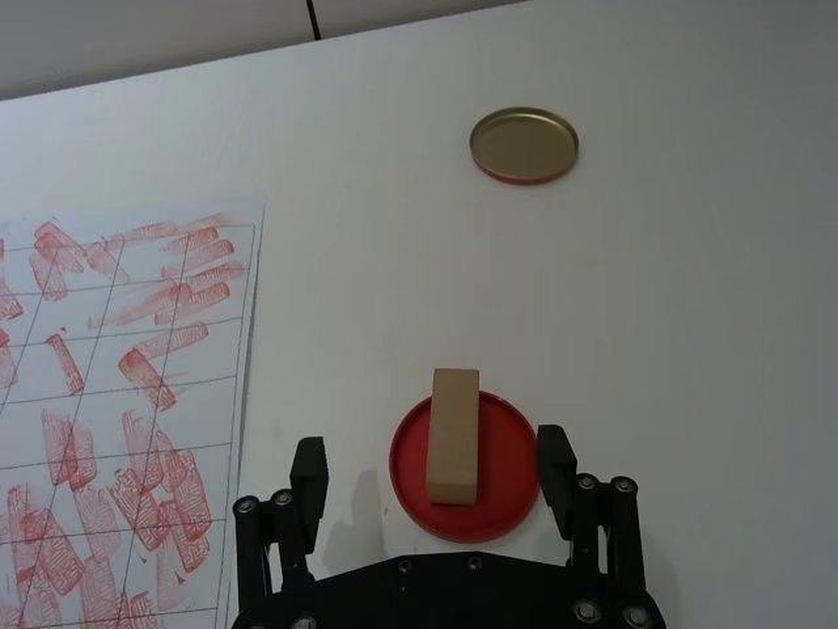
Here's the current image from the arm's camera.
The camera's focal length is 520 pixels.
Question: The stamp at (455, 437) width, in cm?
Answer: That'd be about 1.9cm.

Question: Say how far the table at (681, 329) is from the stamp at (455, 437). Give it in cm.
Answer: Just about 13.2cm.

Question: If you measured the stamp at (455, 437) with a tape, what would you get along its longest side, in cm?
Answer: Probably 5.2cm.

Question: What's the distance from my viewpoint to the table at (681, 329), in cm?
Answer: Depth: 24.9cm.

